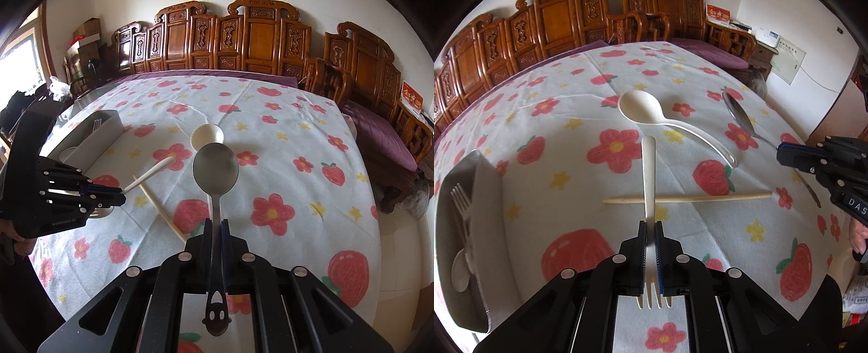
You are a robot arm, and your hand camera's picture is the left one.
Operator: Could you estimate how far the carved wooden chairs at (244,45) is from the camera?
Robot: The depth is 892 mm.
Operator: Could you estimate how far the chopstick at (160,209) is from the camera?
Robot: The depth is 207 mm.
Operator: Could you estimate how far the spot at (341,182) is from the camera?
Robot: The depth is 220 mm.
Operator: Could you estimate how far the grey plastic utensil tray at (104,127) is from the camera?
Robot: The depth is 275 mm.
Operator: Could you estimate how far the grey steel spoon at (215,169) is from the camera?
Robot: The depth is 151 mm.
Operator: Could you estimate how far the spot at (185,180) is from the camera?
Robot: The depth is 236 mm.
